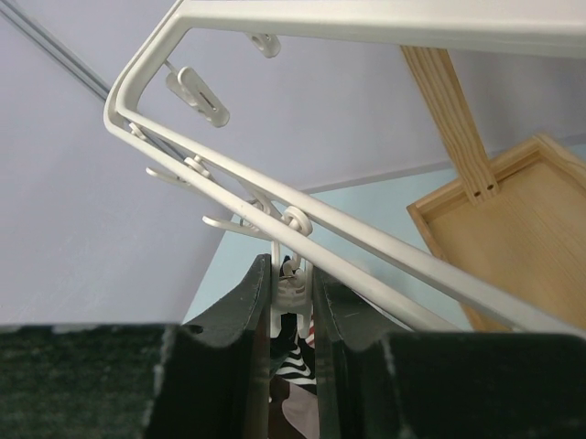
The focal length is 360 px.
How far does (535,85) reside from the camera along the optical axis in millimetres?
534

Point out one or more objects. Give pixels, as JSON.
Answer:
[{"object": "hanger bars", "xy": [385, 261]}]

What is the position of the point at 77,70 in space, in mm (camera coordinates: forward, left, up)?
(800, 497, 342)

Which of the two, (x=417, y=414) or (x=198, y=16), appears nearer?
(x=417, y=414)

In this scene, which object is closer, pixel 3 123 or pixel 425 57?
pixel 425 57

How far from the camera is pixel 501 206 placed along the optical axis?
57.2 centimetres

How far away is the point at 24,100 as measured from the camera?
741 millimetres

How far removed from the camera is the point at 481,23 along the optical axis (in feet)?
0.360

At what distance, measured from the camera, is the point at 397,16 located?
129 mm

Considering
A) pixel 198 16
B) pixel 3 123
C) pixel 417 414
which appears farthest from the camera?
pixel 3 123

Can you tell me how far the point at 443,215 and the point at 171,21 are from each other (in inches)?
21.60

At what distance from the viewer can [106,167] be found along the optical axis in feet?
2.826

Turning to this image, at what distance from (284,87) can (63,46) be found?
0.513m

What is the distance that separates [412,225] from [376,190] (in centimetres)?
14.4

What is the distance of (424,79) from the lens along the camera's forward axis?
448 millimetres

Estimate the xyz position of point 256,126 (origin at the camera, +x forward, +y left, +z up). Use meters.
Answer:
(0.816, 0.092, 0.217)

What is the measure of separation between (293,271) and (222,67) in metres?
0.669

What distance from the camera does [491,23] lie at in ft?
0.354
